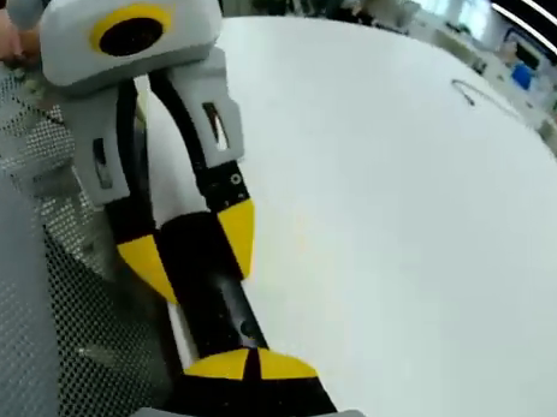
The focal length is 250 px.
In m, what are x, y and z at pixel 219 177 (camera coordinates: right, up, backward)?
(-0.029, 0.016, -0.124)

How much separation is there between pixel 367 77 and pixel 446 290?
338mm

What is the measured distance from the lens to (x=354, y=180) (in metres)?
0.214

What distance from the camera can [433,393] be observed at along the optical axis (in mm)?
116

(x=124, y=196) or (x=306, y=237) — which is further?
(x=306, y=237)

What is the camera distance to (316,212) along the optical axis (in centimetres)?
19.1

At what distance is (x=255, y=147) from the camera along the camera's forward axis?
0.225 meters

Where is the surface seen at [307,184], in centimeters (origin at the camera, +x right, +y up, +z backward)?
(2.4, 1.9, -20.5)

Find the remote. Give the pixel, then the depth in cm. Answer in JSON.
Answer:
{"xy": [218, 308], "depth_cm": 12.4}

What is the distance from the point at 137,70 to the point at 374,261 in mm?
184

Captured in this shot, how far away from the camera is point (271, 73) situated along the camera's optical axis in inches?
12.59

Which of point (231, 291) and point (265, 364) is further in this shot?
point (231, 291)

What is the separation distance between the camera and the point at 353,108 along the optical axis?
28.7cm

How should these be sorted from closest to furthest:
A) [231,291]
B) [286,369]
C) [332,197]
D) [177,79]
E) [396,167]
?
1. [286,369]
2. [177,79]
3. [231,291]
4. [332,197]
5. [396,167]

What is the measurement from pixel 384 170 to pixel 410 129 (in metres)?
0.108

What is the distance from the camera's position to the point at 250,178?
202 mm

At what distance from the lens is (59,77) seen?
0.197ft

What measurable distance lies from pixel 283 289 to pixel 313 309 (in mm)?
23
